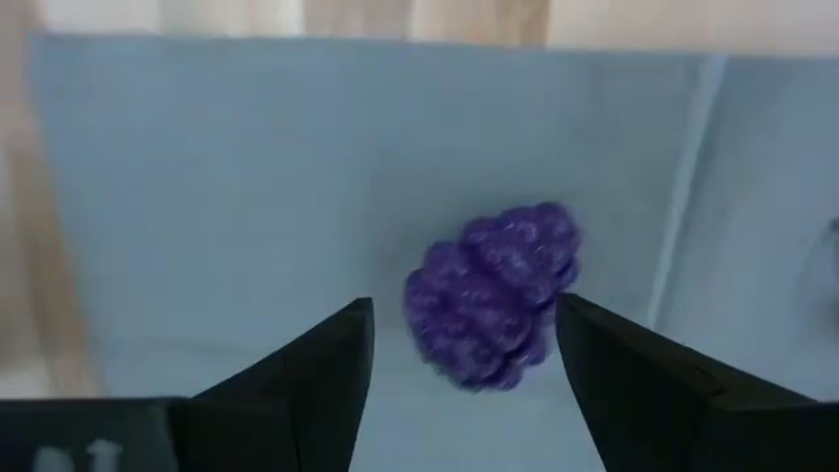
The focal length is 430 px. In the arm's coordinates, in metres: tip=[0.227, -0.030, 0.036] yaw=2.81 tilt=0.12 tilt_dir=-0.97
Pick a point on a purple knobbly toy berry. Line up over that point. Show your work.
Purple knobbly toy berry: pixel (497, 295)
Spot straight below the gripper: (464, 275)
Offset right in the image ≈ 0.010 m
Offset up in the image ≈ -0.006 m
Image right, in the arm's axes = (cos(yaw), sin(yaw)) = (cos(2.81), sin(2.81)) = (-0.946, 0.326)
Image up, in the arm's axes = (-sin(yaw), cos(yaw)) = (-0.326, -0.946)
Move = offset right · image right + offset up · image up = 0.010 · (-0.946, 0.326) + (-0.006) · (-0.326, -0.946) = (-0.008, 0.009) m
Goal = tip + move = (0.227, -0.030) + (-0.008, 0.009) = (0.219, -0.021) m
Length of the move = √((-0.008)² + 0.009²) = 0.012 m
Lined up before the move (within 0.02 m)? 0.012 < 0.02, so yes
